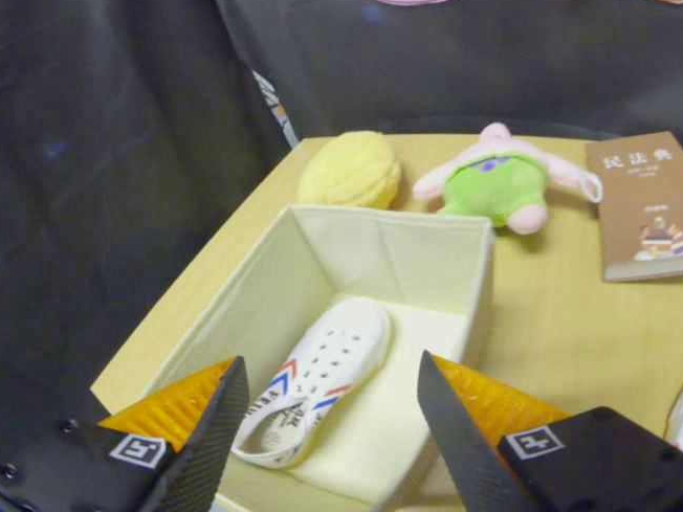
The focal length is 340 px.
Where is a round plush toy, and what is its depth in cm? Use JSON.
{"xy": [350, 170], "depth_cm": 50.6}
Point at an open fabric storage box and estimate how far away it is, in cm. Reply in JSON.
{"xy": [391, 260], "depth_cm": 32.3}
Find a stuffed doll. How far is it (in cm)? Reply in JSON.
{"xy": [501, 181], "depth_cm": 36.5}
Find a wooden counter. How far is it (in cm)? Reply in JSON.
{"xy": [579, 334], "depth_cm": 28.6}
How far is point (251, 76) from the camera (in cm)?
80.2
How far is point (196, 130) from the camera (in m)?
0.716
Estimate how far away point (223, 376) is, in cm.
11.9
